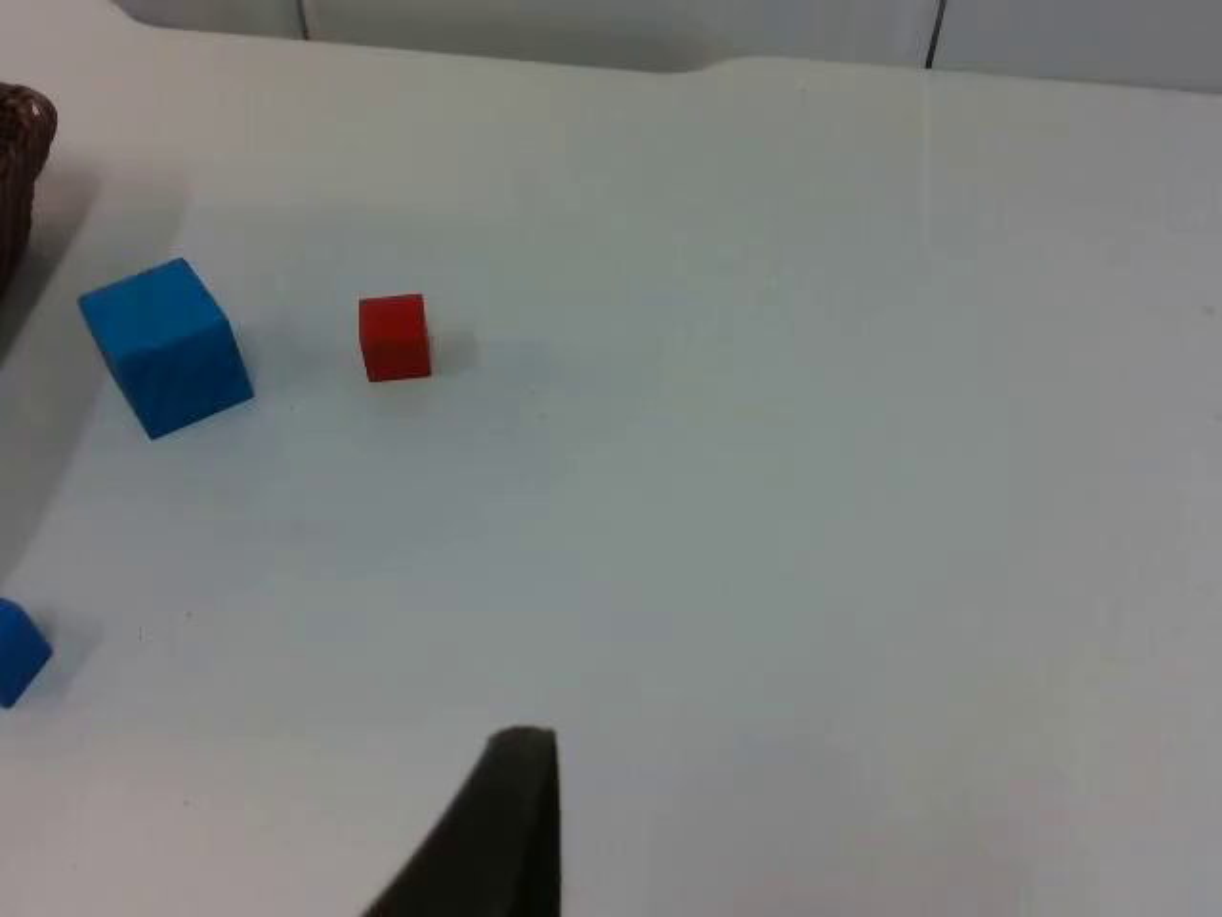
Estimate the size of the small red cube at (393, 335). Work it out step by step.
Real size ≈ 3.9 cm
Edge pixels: (390, 296), (398, 380)
Size in the image = √((398 - 390)² + (380 - 296)²) = 84 px
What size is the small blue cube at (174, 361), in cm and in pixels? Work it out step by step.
Real size ≈ 6.7 cm
Edge pixels: (138, 276), (199, 420)
Size in the image = √((199 - 138)² + (420 - 276)²) = 156 px
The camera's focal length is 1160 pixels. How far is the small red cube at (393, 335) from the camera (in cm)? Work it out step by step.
Depth = focal length × real size / size in the image = 1160 × 3.9 / 84 = 53.9 cm
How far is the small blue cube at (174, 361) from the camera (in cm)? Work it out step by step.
Depth = focal length × real size / size in the image = 1160 × 6.7 / 156 = 49.8 cm
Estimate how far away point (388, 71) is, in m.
0.721
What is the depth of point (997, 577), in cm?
48.2
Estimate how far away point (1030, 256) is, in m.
0.615
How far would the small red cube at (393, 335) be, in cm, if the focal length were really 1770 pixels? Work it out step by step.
Depth = focal length × real size / size in the image = 1770 × 3.9 / 84 = 82.2 cm
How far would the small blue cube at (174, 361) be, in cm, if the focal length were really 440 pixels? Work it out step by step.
Depth = focal length × real size / size in the image = 440 × 6.7 / 156 = 18.9 cm
